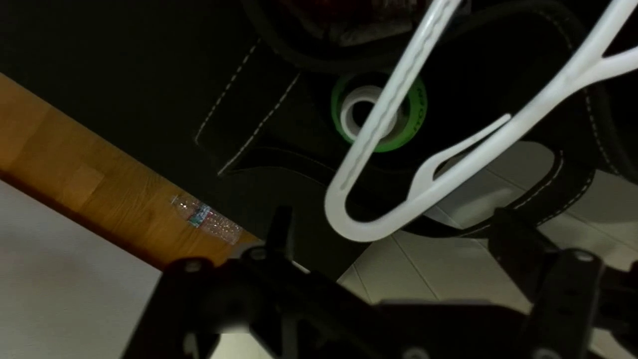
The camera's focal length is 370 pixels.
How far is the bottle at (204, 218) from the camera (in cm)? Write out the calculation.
Physical span ≈ 19.8 cm
Endpoints: (172, 199), (238, 238)
Span in the image = sqrt((238 - 172)^2 + (238 - 199)^2) = 77 px
Distance from the camera = focal length * physical span / span in the image = 370 * 19.8 / 77 = 95.1 cm
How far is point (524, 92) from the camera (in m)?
0.233
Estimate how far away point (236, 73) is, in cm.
18.6
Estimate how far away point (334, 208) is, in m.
0.185
